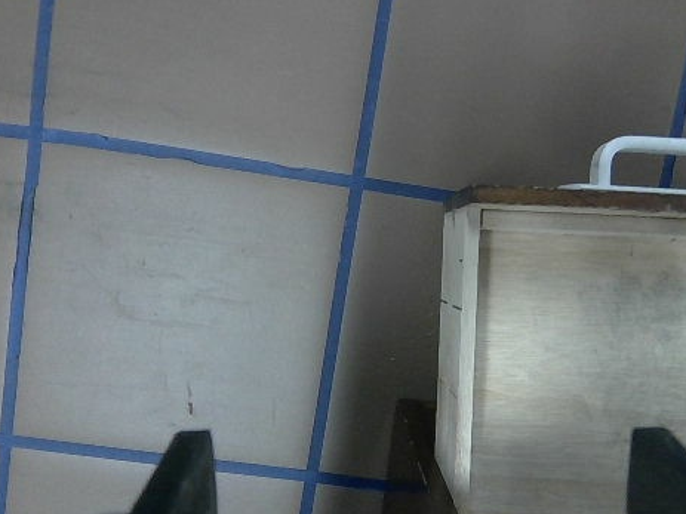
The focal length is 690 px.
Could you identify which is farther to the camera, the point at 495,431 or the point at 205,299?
the point at 205,299

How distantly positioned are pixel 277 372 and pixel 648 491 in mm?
427

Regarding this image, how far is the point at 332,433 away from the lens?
54.8 cm

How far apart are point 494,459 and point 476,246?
0.465ft

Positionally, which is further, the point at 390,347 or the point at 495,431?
the point at 390,347

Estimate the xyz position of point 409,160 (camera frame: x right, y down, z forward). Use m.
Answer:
(0.050, -0.073, 0.522)

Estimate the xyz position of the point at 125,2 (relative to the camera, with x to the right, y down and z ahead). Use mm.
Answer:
(-155, -182, 502)

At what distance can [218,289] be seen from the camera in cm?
53.1

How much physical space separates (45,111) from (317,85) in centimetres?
19.8

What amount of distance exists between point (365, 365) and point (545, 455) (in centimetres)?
16.6

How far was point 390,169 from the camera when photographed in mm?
522

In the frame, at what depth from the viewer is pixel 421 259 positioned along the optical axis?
1.746ft

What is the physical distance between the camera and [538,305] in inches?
16.47

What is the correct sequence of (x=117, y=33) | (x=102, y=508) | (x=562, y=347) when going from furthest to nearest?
(x=102, y=508), (x=117, y=33), (x=562, y=347)

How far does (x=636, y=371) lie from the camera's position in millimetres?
422

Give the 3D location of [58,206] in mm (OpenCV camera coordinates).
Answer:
(-209, -37, 520)

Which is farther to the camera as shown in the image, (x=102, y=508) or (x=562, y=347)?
(x=102, y=508)

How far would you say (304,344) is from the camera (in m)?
0.539

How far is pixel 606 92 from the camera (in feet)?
1.702

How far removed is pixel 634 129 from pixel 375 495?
0.352m

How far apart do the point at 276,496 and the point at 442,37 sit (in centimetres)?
37.8

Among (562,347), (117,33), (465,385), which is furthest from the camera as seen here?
(117,33)

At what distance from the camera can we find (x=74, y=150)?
1.690ft
